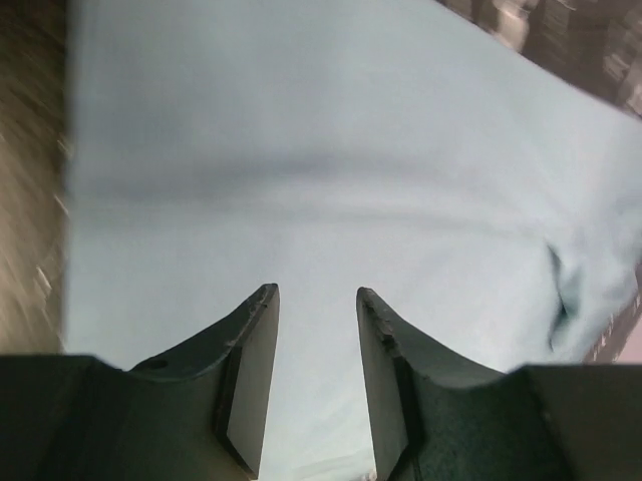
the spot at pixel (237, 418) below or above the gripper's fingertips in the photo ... below
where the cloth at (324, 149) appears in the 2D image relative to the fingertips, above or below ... above
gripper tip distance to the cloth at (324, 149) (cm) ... 8.6
